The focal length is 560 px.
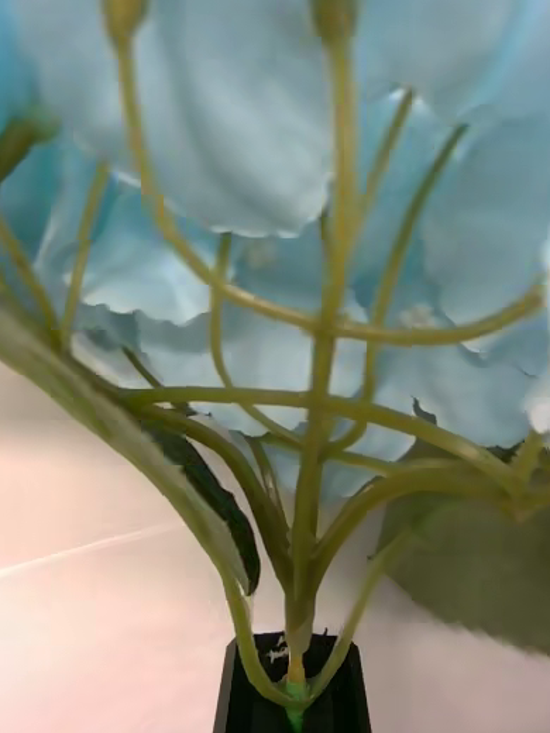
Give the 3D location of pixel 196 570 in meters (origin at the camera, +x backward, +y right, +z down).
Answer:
(-0.136, -0.019, 0.050)

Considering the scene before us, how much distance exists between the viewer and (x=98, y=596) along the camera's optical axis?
0.137 meters

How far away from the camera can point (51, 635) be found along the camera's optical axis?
0.138 meters

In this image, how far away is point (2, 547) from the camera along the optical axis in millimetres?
138

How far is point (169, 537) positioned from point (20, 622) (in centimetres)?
4.3

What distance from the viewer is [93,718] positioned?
0.137 metres

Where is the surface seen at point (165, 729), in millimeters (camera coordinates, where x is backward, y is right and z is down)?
(-136, -27, 91)

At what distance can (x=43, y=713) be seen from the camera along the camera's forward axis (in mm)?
137

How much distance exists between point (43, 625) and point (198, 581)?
4.1 centimetres

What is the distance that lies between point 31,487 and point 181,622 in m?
0.050

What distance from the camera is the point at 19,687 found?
0.137 m

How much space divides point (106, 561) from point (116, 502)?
0.049 ft

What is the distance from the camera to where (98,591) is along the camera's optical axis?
0.137 metres

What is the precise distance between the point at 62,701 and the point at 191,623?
0.124 feet

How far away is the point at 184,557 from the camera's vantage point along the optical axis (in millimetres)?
136

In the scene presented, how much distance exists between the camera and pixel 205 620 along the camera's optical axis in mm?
136

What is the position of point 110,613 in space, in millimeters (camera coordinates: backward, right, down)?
(-137, -41, 61)
